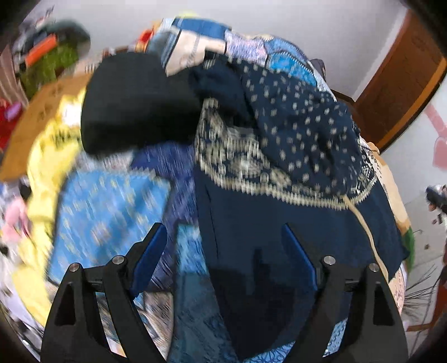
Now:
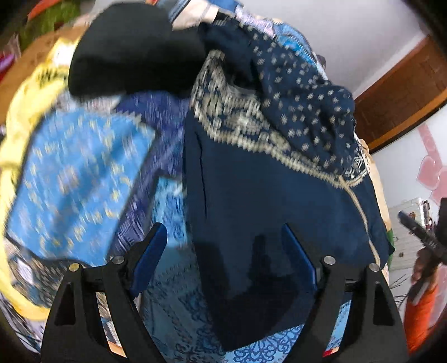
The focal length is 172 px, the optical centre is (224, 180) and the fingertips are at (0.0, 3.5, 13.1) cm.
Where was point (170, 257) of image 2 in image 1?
[194, 287]
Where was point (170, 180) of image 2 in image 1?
[188, 226]
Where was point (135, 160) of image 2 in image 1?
[156, 210]
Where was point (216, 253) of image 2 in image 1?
[227, 276]
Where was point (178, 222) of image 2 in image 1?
[199, 260]
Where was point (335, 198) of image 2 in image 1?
[339, 222]
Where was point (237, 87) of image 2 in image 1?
[236, 128]
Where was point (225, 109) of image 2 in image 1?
[227, 154]
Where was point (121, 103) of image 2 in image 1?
[135, 159]
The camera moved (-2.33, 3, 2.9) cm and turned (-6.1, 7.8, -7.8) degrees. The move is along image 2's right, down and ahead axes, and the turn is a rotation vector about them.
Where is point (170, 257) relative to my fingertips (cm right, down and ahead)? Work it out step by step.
In image 1: (194, 287)
Lens distortion: too large to triangulate
Depth ≈ 16.0 cm
Right of the camera ≈ -5.6 cm
Down from the camera ≈ 8.0 cm
Offset = (right, down, depth) - fingertips = (-5.6, 8.0, 16.0) - (0.0, 3.5, 13.1) = (-5.6, 4.5, 2.9) cm
Between the fingers? no
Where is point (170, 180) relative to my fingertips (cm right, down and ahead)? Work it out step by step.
In image 1: (188, 226)
Lens distortion: too large to triangulate
Depth ≈ 19.2 cm
Right of the camera ≈ -6.2 cm
Down from the camera ≈ 0.0 cm
Offset = (right, down, depth) - fingertips = (-6.2, 0.0, 19.2) - (0.0, 3.5, 13.1) = (-6.2, -3.5, 6.1) cm
Between the fingers? no
